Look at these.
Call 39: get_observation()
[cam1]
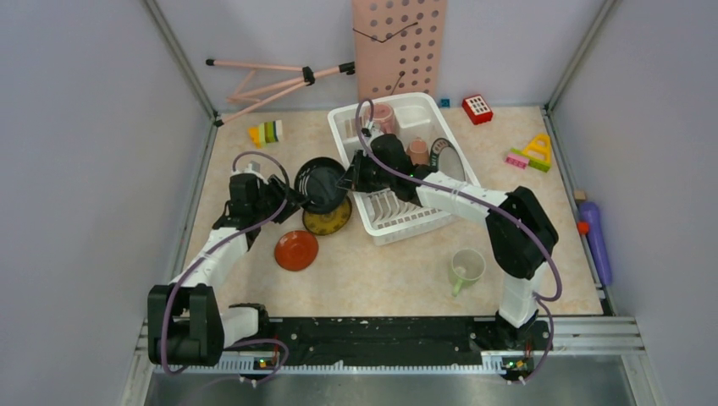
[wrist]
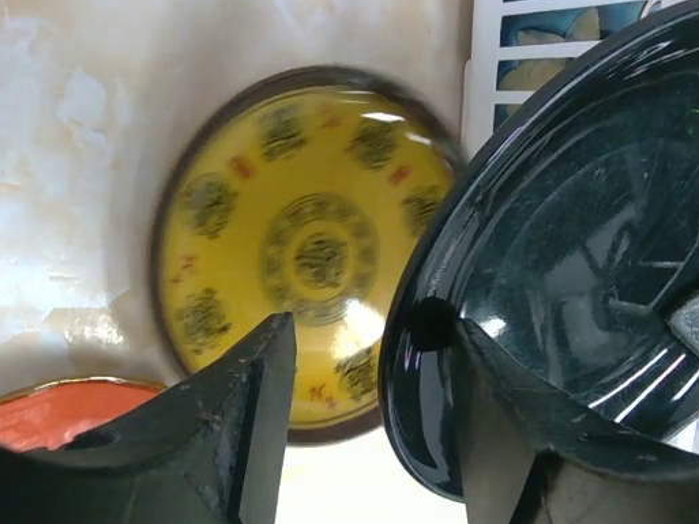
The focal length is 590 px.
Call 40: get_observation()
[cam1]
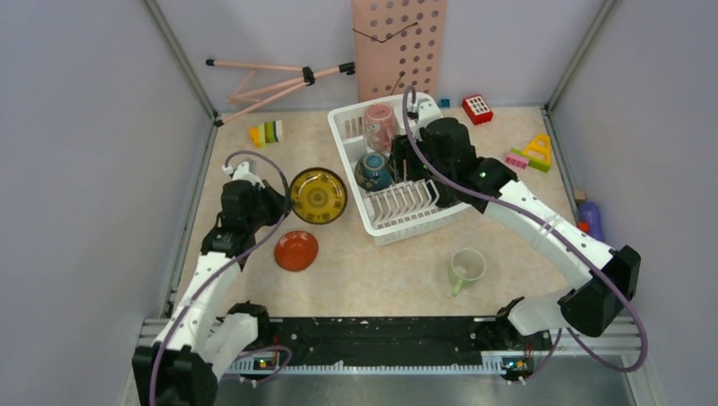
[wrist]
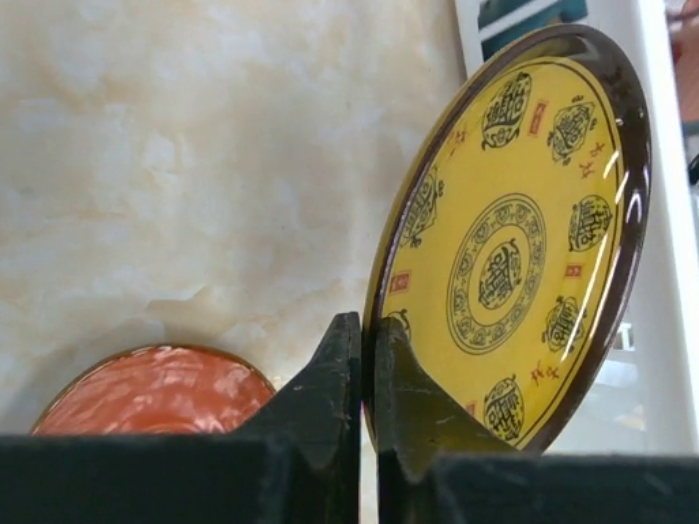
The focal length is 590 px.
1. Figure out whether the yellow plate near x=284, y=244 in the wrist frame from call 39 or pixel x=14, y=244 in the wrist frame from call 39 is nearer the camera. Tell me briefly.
Pixel x=14, y=244 in the wrist frame from call 39 is nearer.
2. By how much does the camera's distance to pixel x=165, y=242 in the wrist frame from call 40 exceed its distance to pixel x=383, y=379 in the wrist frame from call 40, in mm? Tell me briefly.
Close to 173 millimetres.
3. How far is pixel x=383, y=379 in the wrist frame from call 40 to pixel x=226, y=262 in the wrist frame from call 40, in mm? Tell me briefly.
Around 200 millimetres, point to point.
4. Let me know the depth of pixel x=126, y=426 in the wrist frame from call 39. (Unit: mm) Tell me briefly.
Estimated at 81 millimetres.
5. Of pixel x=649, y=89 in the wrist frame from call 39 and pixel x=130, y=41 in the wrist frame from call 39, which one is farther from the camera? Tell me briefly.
Probably pixel x=130, y=41 in the wrist frame from call 39.
